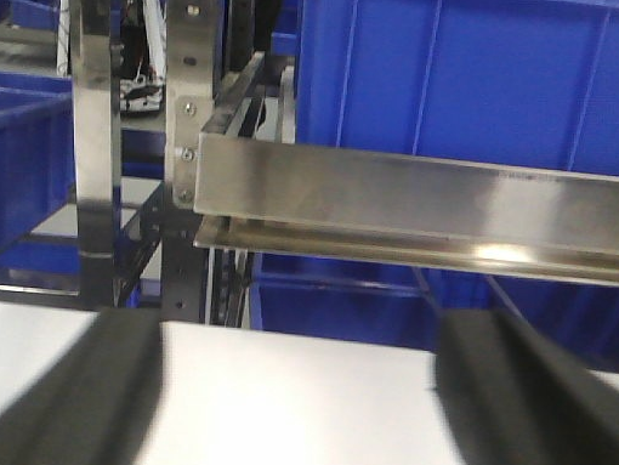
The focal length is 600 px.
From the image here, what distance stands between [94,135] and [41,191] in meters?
0.28

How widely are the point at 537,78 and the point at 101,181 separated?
431mm

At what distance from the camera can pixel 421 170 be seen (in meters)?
0.51

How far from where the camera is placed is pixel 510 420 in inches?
3.44

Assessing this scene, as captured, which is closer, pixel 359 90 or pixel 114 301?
pixel 359 90

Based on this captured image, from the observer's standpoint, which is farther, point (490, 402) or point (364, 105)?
point (364, 105)

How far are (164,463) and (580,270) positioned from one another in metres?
0.40

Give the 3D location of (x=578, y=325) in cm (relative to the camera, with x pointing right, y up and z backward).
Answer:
(57.5, -19.9, -131.3)

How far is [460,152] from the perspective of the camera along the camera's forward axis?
0.53 metres

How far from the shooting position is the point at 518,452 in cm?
8.3

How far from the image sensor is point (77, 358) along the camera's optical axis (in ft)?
0.33

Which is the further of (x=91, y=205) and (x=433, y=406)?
(x=91, y=205)

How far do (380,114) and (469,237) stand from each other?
5.36 inches

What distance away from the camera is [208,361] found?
51.2 cm

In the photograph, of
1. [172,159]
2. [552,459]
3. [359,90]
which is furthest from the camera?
[172,159]

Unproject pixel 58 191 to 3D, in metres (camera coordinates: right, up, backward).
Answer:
(-0.375, 0.062, -0.894)

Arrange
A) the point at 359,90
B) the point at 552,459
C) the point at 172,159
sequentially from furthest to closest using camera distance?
the point at 172,159, the point at 359,90, the point at 552,459

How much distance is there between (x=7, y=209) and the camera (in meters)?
0.73

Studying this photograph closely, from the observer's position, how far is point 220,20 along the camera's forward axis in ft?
1.91

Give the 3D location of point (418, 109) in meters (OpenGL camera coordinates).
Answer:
(0.093, 0.105, -0.509)

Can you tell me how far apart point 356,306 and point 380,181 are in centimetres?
65.8

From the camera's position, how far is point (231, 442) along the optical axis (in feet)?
1.45

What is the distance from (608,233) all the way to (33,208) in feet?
2.27
